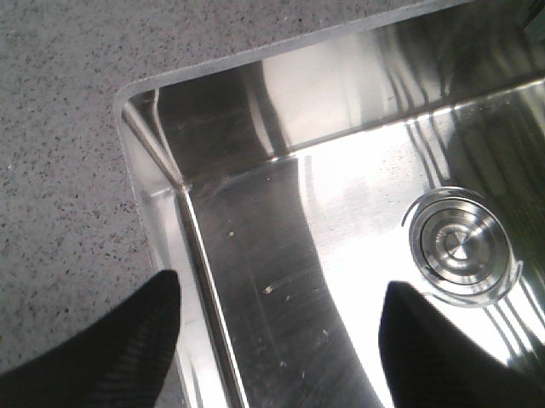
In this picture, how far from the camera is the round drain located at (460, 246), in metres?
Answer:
0.460 m.
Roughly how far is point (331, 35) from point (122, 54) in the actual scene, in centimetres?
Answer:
15.0 cm.
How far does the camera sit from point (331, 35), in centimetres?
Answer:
30.9 cm.
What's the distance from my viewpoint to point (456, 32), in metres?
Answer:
0.359 m.
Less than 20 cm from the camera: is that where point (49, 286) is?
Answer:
No.
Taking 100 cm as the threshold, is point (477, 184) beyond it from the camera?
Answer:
No.
